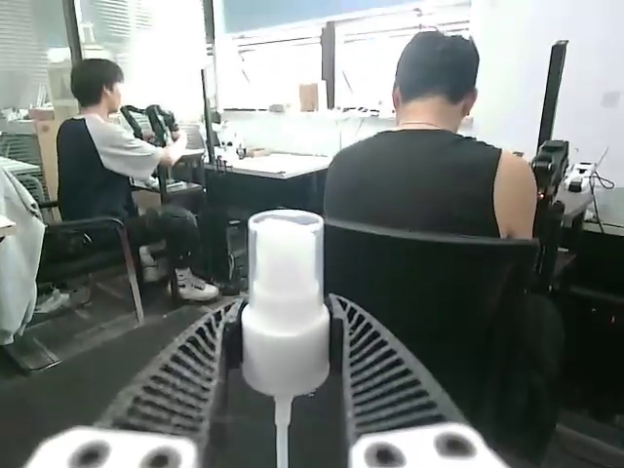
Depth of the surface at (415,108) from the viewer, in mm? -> The camera is 795 millimeters from the surface at (415,108).
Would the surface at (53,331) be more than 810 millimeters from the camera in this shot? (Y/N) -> Y
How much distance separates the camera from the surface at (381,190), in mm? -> Approximately 757 millimeters.
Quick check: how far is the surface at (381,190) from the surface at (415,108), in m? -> Looks like 0.168 meters.
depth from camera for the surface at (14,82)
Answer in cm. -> Maybe 279.6 centimeters.
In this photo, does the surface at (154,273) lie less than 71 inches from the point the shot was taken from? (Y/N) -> N
